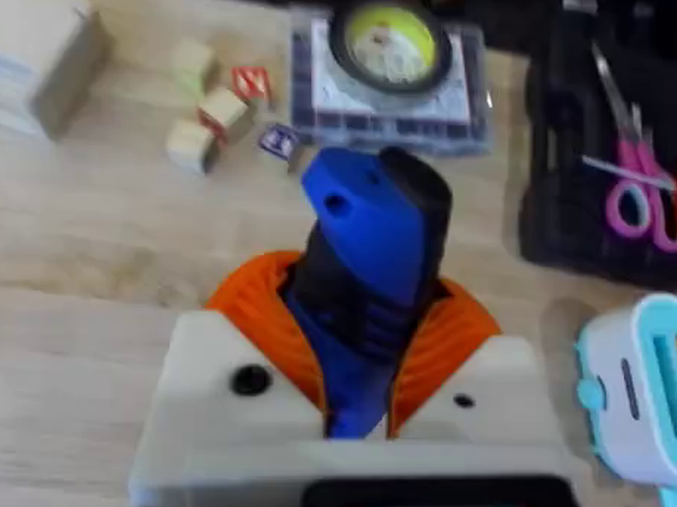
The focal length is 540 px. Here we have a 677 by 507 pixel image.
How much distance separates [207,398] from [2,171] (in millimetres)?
411

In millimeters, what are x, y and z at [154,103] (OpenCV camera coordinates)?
(-166, -135, 489)

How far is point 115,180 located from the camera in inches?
18.19

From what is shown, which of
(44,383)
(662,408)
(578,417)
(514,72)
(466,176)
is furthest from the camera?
(514,72)

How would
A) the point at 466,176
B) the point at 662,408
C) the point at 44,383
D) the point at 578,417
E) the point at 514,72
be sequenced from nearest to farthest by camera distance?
the point at 662,408, the point at 44,383, the point at 578,417, the point at 466,176, the point at 514,72

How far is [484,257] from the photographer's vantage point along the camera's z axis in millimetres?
493

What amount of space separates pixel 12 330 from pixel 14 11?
0.839ft

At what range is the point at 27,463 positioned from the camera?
1.280 ft

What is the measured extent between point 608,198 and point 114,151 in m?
0.426

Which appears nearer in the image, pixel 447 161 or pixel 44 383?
pixel 44 383

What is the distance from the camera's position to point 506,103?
549 mm

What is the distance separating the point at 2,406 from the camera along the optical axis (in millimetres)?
399

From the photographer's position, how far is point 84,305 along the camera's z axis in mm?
428

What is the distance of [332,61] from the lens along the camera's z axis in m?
0.469

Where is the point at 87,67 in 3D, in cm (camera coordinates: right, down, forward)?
(-21.8, -16.3, 47.2)

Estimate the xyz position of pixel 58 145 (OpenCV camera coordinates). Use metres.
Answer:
(-0.238, -0.093, 0.464)

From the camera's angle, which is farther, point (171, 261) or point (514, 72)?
point (514, 72)

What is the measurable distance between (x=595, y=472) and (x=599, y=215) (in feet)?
0.703

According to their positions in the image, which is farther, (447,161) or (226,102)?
(447,161)

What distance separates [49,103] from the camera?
0.441m

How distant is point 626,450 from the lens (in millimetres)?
400

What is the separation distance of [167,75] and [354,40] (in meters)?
0.176

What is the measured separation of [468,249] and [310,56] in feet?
0.749
